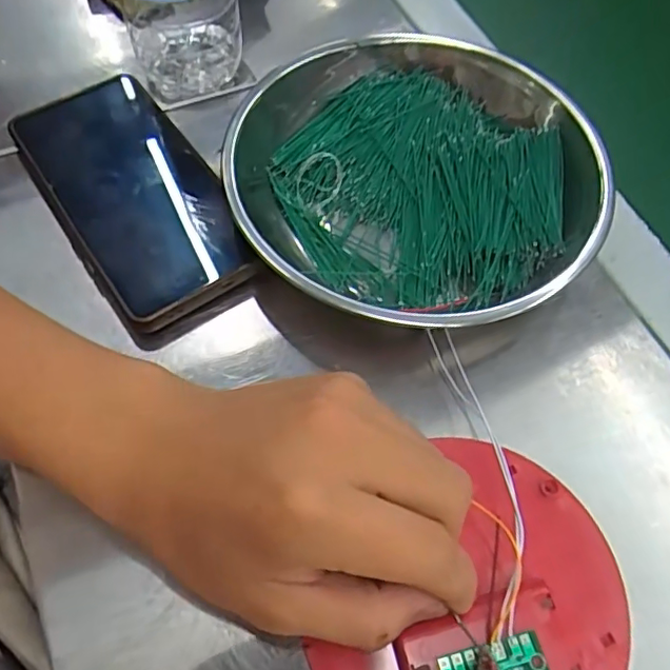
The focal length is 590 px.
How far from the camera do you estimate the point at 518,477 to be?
24.9 cm

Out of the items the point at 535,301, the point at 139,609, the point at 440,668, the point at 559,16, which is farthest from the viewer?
the point at 559,16

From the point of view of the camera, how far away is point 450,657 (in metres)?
0.203

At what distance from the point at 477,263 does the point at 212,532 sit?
0.596ft

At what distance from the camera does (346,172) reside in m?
0.317

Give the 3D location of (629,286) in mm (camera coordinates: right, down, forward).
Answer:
(153, -26, 308)

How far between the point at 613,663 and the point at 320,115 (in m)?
0.297

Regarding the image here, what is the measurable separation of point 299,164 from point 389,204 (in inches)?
2.13

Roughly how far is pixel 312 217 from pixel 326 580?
187 mm

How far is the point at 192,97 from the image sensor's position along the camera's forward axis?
1.193 feet

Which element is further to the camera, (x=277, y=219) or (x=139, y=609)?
(x=139, y=609)

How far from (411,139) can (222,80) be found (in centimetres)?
12.6

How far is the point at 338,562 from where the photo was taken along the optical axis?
16.9 centimetres

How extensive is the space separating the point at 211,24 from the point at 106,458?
0.291 metres

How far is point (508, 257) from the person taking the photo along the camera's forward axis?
29.3 centimetres

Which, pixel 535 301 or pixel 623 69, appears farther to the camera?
pixel 623 69

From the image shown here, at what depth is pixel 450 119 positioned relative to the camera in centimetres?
33.3

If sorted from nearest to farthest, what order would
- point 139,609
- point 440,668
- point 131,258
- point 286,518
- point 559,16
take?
point 286,518 < point 440,668 < point 131,258 < point 139,609 < point 559,16

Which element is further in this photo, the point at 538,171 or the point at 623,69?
the point at 623,69

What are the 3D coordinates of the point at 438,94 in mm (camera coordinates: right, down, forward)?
(60, -140, 344)

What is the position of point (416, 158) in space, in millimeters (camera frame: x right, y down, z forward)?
(45, -97, 324)

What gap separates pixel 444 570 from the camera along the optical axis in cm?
17.8

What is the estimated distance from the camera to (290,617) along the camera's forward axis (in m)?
0.189
